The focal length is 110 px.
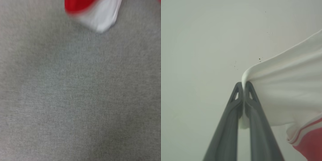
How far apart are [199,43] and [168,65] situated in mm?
133

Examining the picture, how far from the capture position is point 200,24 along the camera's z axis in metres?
0.40

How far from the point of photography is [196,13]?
0.40 meters

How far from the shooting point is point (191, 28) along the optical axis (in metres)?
0.40

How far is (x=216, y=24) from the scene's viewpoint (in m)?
0.41

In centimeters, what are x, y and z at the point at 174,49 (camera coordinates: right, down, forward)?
(-23.6, -11.0, 39.2)

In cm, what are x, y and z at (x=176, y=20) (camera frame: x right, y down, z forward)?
(-23.3, -21.5, 38.9)

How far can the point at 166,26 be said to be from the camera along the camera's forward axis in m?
0.39

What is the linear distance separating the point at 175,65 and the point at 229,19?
258 mm

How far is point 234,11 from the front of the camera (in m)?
0.41

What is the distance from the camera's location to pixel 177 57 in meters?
0.40

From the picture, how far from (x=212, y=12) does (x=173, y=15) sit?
14.0 centimetres

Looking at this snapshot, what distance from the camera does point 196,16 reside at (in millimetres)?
395

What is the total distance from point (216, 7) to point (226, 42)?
13.3 cm

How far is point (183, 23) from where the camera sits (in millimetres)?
392

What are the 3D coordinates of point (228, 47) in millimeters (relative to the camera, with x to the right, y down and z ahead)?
(-51, -130, 424)

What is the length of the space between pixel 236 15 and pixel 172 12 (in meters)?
0.23
